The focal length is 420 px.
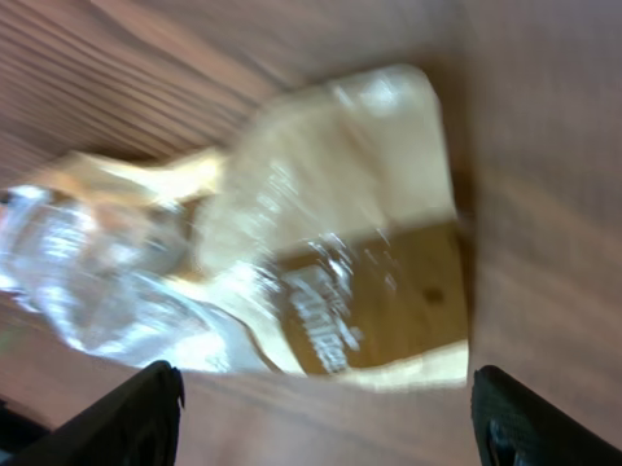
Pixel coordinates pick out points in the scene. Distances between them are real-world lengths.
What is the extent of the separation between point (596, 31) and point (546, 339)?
12.0 cm

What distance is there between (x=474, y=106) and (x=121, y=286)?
0.154 meters

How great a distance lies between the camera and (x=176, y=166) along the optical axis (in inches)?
6.79

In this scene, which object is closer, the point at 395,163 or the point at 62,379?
the point at 395,163

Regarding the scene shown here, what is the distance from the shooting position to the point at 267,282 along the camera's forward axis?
151mm

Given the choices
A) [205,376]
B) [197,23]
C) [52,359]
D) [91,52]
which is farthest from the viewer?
[52,359]

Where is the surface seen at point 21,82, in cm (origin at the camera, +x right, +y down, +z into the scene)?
(-13.1, -6.8, 19.6)

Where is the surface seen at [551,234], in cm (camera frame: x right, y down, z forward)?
(9.0, 0.1, 15.1)

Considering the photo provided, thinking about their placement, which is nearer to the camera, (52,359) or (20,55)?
(20,55)

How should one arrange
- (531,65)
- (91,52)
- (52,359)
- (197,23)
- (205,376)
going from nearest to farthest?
(531,65), (197,23), (91,52), (205,376), (52,359)

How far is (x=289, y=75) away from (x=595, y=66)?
0.329 ft

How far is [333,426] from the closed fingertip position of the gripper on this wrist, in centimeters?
17.1

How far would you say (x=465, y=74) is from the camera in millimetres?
135

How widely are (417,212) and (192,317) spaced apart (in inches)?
3.78

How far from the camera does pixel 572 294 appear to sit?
15.9 centimetres

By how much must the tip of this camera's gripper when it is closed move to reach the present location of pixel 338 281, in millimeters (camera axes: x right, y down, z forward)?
(4, -18, 48)

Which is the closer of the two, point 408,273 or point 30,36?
point 408,273

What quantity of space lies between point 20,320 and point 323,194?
10.48 inches

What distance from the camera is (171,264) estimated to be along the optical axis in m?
0.170

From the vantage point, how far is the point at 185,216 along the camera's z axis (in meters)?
0.168

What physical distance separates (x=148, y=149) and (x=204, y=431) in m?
0.202

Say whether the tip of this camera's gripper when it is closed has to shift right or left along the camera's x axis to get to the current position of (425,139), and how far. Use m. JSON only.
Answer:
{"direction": "right", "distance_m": 0.031}

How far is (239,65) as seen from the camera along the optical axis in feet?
0.522

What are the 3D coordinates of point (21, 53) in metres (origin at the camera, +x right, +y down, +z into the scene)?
(-0.126, -0.078, 0.189)

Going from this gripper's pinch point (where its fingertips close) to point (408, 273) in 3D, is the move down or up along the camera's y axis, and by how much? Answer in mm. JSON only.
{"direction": "up", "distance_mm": 21}

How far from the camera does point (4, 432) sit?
1.189 ft

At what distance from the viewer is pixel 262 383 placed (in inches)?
9.73
